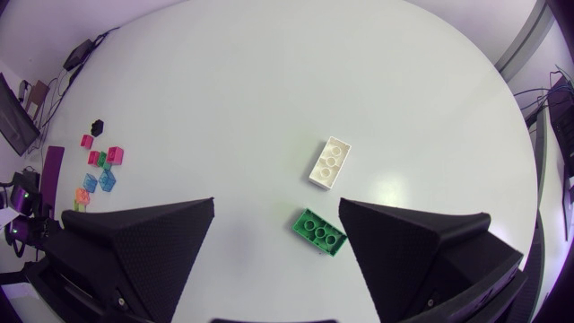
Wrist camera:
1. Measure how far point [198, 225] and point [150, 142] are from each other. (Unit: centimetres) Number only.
30.6
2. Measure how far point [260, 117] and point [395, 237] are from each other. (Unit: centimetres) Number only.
27.1
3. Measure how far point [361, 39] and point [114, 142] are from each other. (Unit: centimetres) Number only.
56.8
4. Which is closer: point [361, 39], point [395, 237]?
point [395, 237]
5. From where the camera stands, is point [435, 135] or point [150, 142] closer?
point [435, 135]
